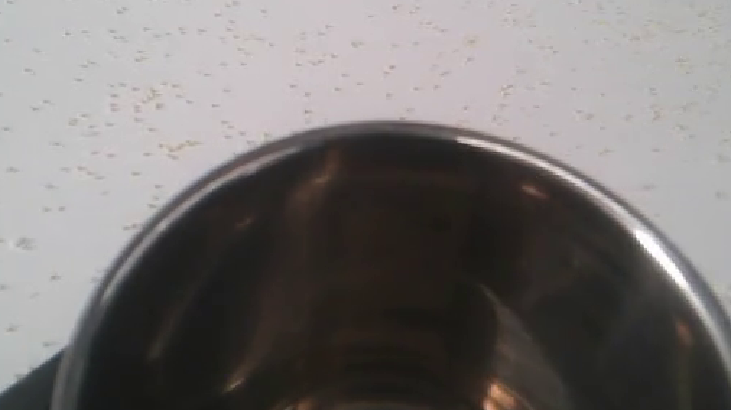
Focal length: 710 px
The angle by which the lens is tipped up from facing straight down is 44°.
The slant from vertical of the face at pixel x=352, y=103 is 90°.
